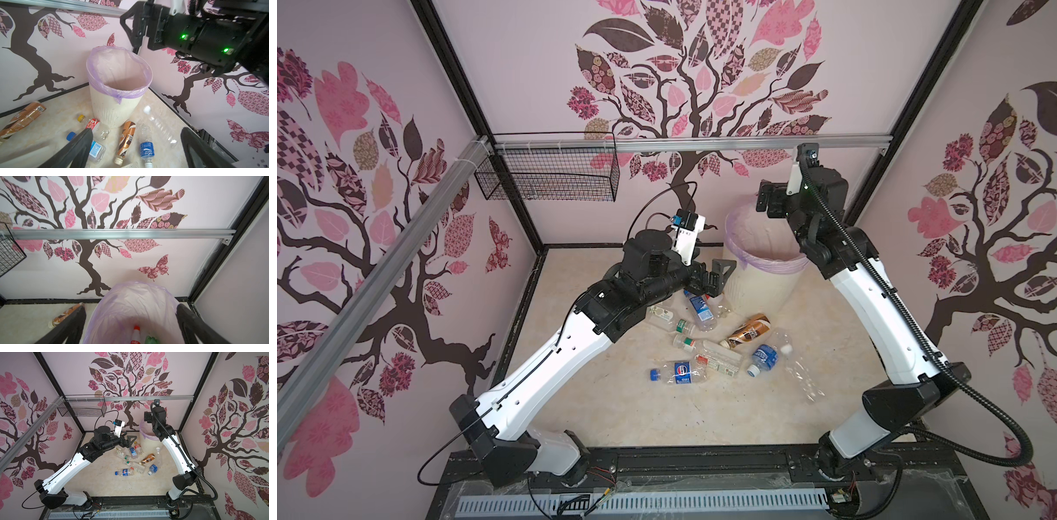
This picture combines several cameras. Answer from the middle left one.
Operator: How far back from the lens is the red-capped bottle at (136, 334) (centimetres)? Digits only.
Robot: 42.6
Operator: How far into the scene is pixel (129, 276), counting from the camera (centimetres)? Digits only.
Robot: 54.6
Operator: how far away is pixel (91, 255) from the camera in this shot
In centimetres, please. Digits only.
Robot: 45.6
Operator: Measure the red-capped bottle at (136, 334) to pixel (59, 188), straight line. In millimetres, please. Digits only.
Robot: 602
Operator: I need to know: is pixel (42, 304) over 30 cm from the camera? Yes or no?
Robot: Yes
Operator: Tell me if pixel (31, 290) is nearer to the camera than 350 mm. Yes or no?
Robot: No
